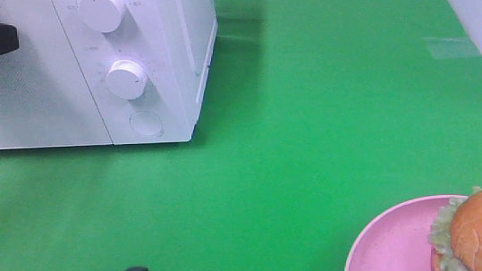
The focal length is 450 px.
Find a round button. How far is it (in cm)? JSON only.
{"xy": [126, 80], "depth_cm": 43.7}
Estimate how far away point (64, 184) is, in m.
0.495
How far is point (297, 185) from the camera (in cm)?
47.7
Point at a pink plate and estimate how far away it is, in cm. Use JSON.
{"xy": [388, 258], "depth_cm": 40.4}
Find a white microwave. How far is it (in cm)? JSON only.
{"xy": [104, 64], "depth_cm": 44.2}
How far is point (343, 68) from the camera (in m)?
0.623
